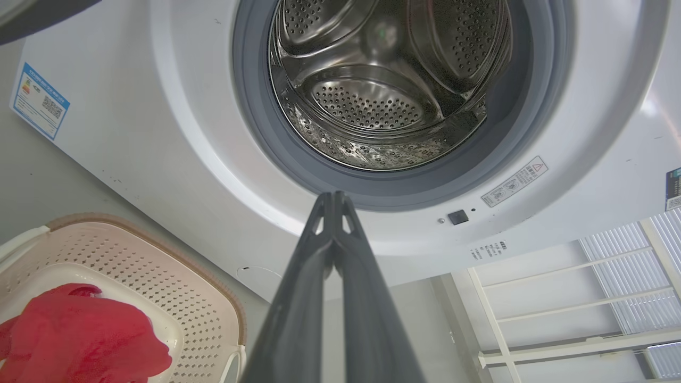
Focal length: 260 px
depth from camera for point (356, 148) Close to 69.2 centimeters.
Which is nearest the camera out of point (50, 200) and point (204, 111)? Point (204, 111) is closer.
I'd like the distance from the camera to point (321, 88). Estimated at 67.8 centimeters.
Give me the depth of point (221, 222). Estimated at 42.8 centimeters.
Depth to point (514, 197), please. It's roughly 33.3 centimeters from the lens.
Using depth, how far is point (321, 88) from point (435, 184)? They're about 45.0 centimeters apart.
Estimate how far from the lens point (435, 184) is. Its depth is about 35.1 centimeters.
